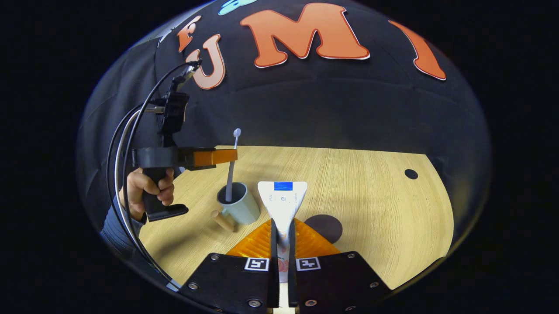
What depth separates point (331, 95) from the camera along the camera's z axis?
369 mm

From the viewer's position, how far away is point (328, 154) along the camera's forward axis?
0.48m

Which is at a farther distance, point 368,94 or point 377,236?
point 368,94

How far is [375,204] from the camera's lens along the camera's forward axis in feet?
0.83

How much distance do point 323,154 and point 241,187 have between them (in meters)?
0.32

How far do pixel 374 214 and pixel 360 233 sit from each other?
0.203ft

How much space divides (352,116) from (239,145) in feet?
1.82

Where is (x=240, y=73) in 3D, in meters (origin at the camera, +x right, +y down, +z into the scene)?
(-0.152, -0.378, 0.417)

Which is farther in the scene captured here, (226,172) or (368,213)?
(226,172)

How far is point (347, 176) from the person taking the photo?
0.36 metres

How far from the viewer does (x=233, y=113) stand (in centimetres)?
56.6

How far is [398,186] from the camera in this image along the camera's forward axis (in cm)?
27.2

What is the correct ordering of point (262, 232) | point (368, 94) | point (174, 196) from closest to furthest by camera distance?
point (262, 232), point (368, 94), point (174, 196)

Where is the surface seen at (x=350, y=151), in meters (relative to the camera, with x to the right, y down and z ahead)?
(0.257, -0.038, 0.467)

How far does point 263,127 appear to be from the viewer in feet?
1.85

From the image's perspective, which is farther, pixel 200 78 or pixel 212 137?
pixel 212 137

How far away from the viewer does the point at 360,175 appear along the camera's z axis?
35.0 cm

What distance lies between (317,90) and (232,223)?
479mm

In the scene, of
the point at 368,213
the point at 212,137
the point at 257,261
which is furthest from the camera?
the point at 212,137

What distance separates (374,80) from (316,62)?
18.3 centimetres

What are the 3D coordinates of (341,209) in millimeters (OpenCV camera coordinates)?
(135, 122, 270)

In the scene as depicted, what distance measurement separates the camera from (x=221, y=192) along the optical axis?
271mm

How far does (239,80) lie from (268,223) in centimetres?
55.2
